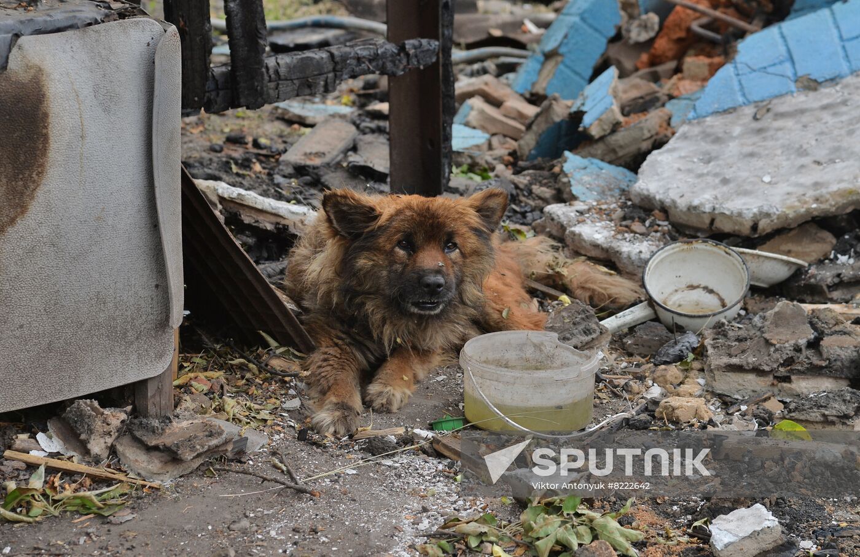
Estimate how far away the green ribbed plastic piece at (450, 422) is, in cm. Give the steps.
Edge pixels: (430, 423), (466, 423)
Real size ≈ 19.3 cm
Apparent size = 466 - 430 = 36 px
Focal length ≈ 820 px
Distance = focal length × real size / apparent size = 820 × 19.3 / 36 = 439.6 cm
